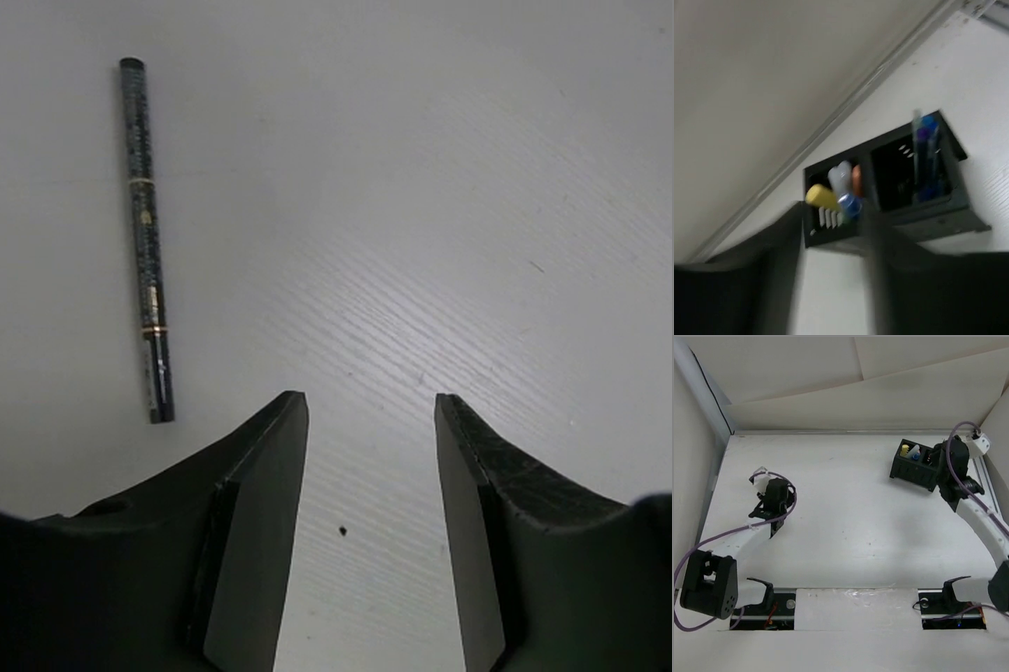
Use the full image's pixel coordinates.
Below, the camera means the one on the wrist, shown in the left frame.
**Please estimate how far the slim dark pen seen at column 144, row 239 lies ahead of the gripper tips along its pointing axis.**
8.3 centimetres.

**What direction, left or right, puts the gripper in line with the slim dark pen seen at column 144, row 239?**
I'd say left.

